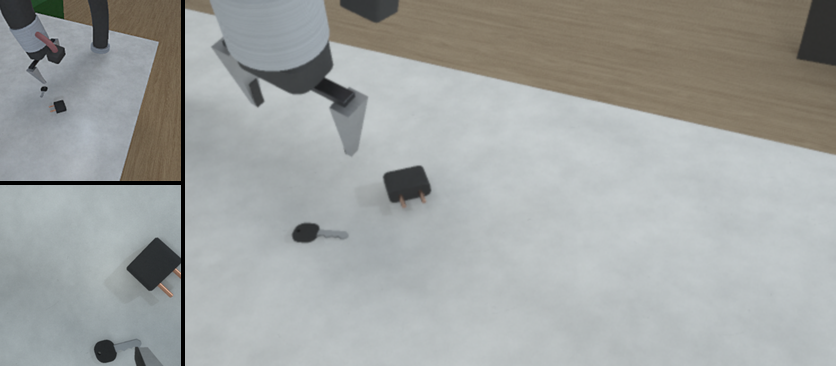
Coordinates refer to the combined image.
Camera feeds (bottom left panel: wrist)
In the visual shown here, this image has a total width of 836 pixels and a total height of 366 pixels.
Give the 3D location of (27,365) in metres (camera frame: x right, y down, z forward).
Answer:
(-0.077, 0.110, 0.218)

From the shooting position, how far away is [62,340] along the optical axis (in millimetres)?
203

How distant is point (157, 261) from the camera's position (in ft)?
0.505

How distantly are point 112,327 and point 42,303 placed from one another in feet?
0.282

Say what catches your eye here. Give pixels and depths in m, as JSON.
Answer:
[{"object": "charger", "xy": [156, 266], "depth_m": 0.154}, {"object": "key", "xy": [112, 349], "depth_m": 0.184}]

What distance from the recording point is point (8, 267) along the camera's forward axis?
217 millimetres

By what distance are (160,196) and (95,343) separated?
165 millimetres

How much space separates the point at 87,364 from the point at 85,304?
0.068m

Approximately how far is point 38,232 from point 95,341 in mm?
139

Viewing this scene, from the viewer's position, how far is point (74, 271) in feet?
0.636

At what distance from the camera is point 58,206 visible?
194 mm

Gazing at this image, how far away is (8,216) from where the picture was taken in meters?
0.212

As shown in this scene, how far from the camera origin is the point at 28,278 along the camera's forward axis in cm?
21.0

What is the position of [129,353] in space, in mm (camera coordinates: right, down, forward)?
(41, 82, 182)

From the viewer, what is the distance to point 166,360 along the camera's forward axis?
173 millimetres

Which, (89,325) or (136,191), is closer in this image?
(136,191)
